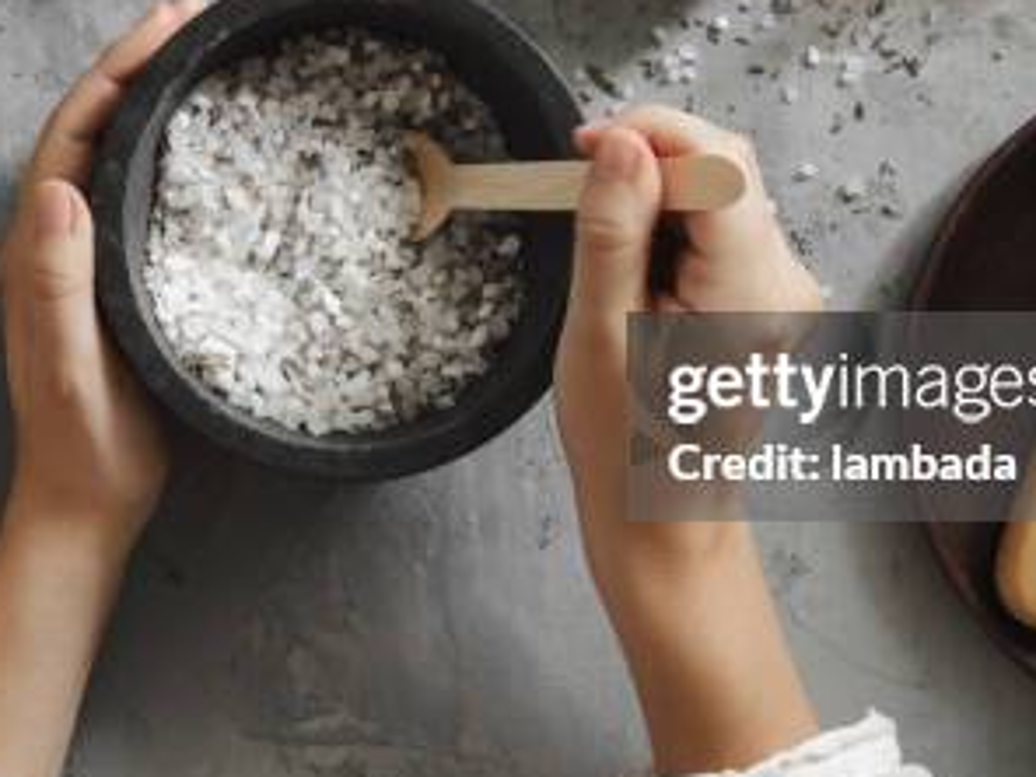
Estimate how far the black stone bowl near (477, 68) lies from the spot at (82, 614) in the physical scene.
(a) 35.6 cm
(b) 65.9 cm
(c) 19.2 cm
(c)
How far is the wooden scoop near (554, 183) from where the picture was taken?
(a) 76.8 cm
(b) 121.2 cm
(a)
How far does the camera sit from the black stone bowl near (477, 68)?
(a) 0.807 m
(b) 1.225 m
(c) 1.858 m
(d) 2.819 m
(a)
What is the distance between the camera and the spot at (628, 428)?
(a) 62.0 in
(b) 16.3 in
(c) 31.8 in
(c)
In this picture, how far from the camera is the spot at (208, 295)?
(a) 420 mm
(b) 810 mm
(b)
